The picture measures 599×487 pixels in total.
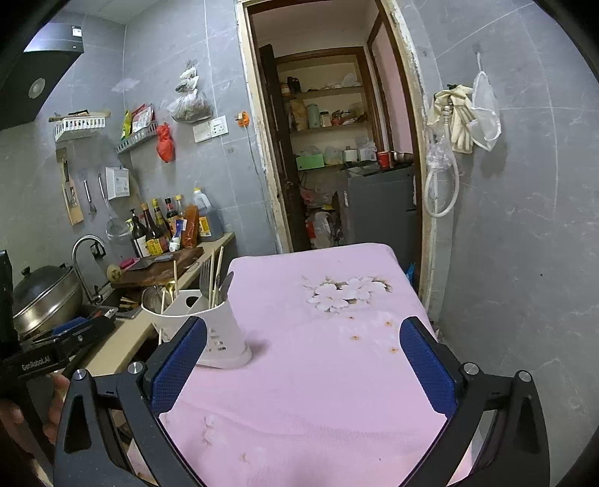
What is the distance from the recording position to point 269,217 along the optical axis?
3.422 ft

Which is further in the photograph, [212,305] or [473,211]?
[473,211]

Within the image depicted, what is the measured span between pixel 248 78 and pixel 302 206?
118.0 cm

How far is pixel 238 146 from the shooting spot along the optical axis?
2.985ft

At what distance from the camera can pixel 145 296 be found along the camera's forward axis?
35.0 centimetres

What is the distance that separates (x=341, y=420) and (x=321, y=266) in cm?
43.6

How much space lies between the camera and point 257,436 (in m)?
0.214

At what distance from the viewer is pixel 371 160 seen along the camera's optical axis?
1805 mm

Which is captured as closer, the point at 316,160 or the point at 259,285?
the point at 259,285

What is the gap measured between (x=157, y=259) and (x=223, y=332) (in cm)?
67.6

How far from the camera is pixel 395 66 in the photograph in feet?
3.636

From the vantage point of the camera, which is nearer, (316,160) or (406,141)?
(406,141)

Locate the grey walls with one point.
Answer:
[524, 224]

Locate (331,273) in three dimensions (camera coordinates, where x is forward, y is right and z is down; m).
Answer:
(0.591, 0.079, 0.054)

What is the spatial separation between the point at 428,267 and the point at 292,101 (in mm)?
1862

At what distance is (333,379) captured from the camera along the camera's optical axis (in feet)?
0.993

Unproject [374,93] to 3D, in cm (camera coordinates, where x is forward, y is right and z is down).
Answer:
(166.1, 67.9, -145.8)

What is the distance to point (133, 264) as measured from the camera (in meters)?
0.896
